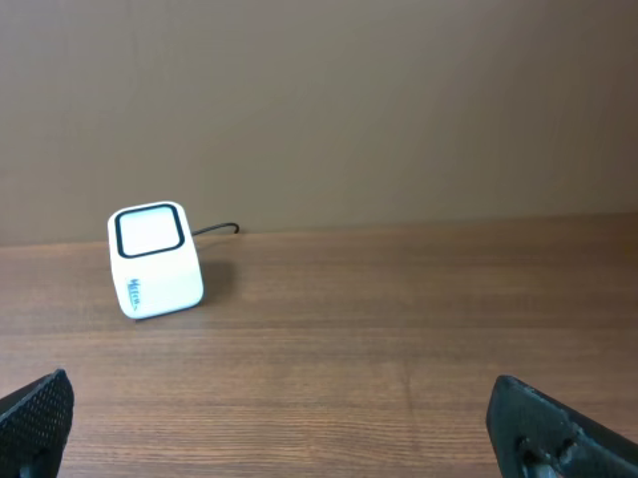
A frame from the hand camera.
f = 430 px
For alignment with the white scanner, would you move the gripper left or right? left
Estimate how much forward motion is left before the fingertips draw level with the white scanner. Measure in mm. 321
